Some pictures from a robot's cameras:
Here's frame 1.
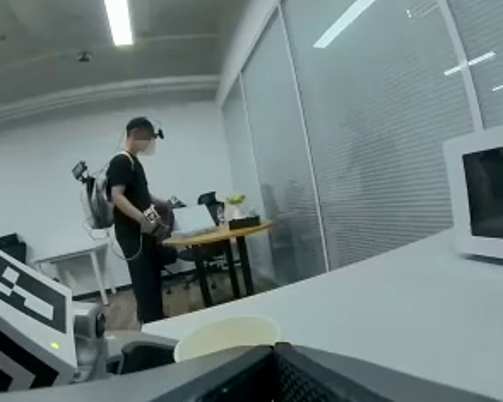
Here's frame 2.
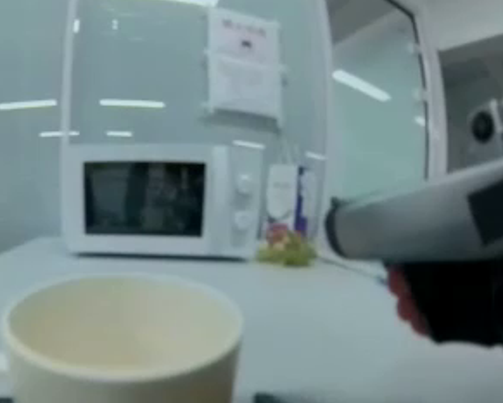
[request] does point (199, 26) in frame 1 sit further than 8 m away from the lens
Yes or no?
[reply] No
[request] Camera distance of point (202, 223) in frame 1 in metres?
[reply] Depth: 2.26 m.
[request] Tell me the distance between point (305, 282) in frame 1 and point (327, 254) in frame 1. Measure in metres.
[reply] It's about 1.16 m.
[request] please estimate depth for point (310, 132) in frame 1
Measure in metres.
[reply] Its depth is about 1.57 m.
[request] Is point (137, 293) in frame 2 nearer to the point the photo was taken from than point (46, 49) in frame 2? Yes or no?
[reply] Yes
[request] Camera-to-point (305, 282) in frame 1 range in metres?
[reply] The depth is 0.53 m.
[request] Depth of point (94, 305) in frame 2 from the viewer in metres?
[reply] It's 0.08 m away.
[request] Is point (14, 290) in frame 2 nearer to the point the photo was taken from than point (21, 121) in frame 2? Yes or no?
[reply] Yes
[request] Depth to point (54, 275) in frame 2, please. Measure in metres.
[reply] It's about 0.33 m away.
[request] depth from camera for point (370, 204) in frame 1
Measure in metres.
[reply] 1.17 m from the camera.
